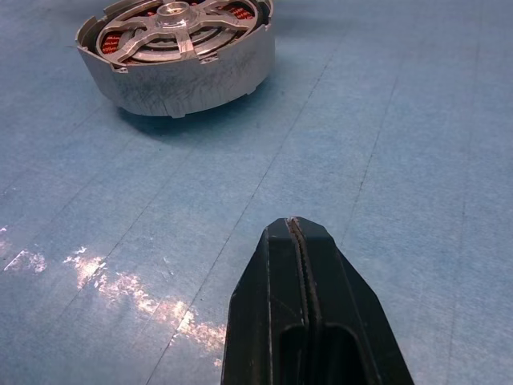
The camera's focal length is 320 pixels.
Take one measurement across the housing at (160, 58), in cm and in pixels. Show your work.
Real size: about 9.0 cm
Opposite edges: (82, 58), (274, 58)
Size in the image = 274 - 82 = 192 px
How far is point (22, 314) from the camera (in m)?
0.11
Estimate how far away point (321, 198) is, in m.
0.13
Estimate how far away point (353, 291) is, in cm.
6.5
